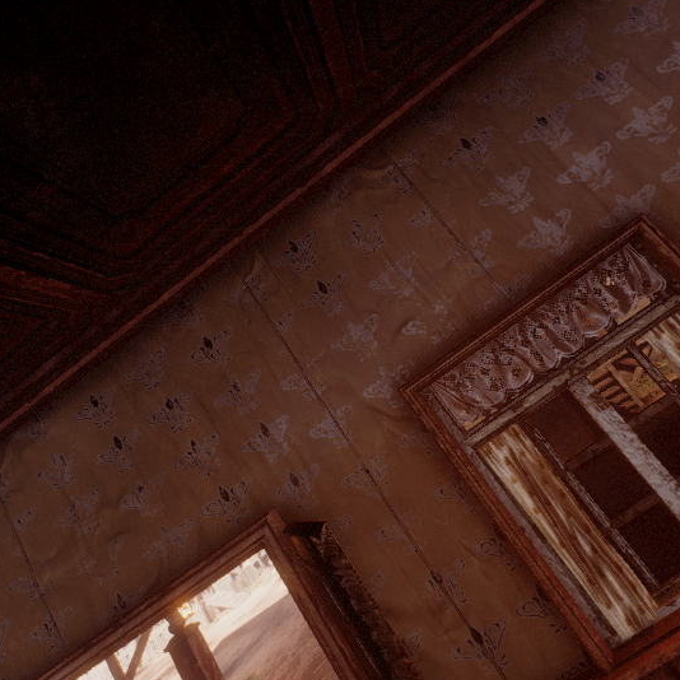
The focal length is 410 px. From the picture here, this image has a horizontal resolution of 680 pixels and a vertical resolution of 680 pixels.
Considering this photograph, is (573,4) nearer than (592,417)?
No

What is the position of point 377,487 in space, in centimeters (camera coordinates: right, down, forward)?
(21, 82, 230)

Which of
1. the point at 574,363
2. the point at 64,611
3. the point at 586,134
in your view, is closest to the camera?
the point at 574,363

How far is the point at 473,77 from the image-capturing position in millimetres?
2447

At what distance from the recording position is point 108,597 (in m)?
2.56

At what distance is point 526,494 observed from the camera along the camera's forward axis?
209 centimetres

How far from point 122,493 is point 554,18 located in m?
3.94

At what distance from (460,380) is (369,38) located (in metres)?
1.83

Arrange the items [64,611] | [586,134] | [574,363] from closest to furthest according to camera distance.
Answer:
[574,363]
[586,134]
[64,611]

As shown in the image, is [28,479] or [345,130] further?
[28,479]

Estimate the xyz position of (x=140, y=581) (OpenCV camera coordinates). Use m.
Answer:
(-1.22, 1.47, 2.53)

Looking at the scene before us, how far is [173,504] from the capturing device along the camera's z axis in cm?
254

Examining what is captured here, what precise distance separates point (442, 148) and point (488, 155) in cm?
27

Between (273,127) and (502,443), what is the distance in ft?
6.81

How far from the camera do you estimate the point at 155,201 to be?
2123 mm

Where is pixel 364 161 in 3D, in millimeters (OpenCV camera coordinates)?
(157, -1125, 2533)

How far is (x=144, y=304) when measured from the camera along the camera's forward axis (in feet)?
8.79

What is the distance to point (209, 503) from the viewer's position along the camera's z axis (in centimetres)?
249

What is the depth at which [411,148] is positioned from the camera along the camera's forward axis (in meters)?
2.48

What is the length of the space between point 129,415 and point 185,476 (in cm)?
56

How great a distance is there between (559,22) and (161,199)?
8.32 feet

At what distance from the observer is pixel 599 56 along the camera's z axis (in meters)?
2.31

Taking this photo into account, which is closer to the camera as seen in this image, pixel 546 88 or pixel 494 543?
pixel 494 543
